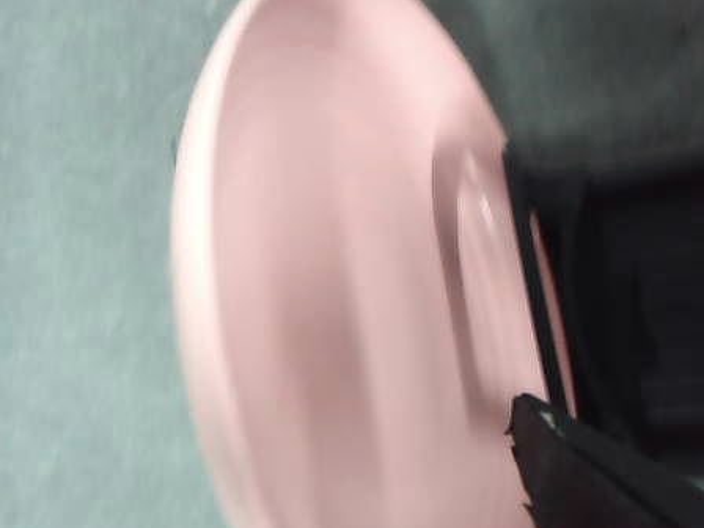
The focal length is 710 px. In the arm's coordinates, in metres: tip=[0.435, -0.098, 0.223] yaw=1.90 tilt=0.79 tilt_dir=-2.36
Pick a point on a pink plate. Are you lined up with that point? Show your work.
Pink plate: pixel (359, 343)
Spot straight below the gripper: (405, 453)
Error right in the picture ≈ -0.009 m
Error up in the picture ≈ 0.033 m
Picture right, in the arm's axes = (cos(yaw), sin(yaw)) = (cos(1.90), sin(1.90)) = (-0.323, 0.946)
Picture up, in the arm's axes = (-sin(yaw), cos(yaw)) = (-0.946, -0.323)
Move = error right × picture right + error up × picture up = -0.009 × (-0.323, 0.946) + 0.033 × (-0.946, -0.323) = (-0.028, -0.019) m
Goal = tip + move = (0.435, -0.098) + (-0.028, -0.019) = (0.407, -0.117) m
Distance to move = √((-0.028)² + (-0.019)²) = 0.034 m
Lined up (within 0.02 m)? 0.034 ≥ 0.02, so no
